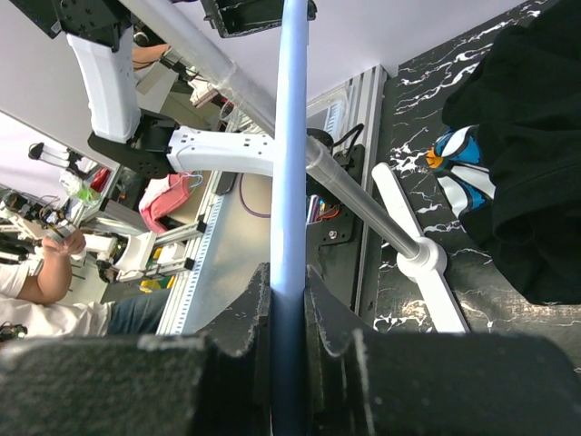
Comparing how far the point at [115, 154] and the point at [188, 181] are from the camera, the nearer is the point at [115, 154].
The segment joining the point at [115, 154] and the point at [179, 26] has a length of forty centimetres.
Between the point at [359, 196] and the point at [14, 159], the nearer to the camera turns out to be the point at [359, 196].
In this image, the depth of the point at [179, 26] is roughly twenty-two centimetres.
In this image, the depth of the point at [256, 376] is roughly six centimetres.
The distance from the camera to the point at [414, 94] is sixty-four centimetres.
